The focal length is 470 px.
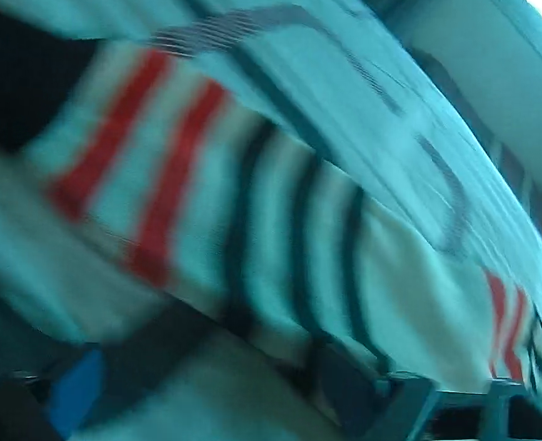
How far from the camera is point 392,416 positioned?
8.3 cm

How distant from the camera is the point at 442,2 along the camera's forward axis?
1.637m

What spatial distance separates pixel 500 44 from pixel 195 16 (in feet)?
5.794

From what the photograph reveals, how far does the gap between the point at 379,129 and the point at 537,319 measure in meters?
0.230

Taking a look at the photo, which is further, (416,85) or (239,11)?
(416,85)

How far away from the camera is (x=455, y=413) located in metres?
0.086

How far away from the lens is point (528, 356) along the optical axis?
337 mm

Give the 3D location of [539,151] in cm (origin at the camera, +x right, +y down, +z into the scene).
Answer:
(115.6, -30.2, 174.1)

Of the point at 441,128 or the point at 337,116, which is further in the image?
the point at 441,128

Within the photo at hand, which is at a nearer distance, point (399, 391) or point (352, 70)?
point (399, 391)

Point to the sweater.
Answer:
(200, 182)

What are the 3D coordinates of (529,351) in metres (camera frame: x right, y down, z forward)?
(0.223, 0.106, 0.340)

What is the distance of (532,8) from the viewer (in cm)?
156.7

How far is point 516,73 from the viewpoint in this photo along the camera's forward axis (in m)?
1.653

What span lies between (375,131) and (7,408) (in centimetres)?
33.2

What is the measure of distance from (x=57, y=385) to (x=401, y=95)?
416 millimetres

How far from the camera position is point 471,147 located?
498 mm

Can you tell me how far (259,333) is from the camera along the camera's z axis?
0.601 ft
